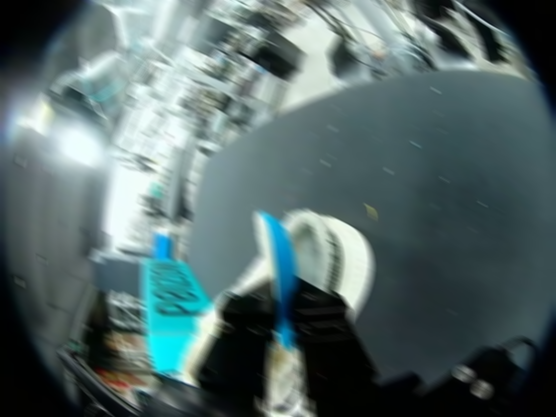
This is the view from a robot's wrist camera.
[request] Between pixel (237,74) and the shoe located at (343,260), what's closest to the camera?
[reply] the shoe located at (343,260)
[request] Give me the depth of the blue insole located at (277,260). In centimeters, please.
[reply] 9.5 centimeters
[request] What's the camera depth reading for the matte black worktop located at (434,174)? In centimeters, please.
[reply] 10.3 centimeters
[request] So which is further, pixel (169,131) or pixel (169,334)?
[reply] pixel (169,131)
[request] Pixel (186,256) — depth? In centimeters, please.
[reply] 56.9 centimeters
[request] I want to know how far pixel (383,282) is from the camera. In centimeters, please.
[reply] 12.2 centimeters
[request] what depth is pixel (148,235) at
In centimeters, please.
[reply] 405.5 centimeters
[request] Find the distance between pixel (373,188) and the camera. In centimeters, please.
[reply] 14.4 centimeters
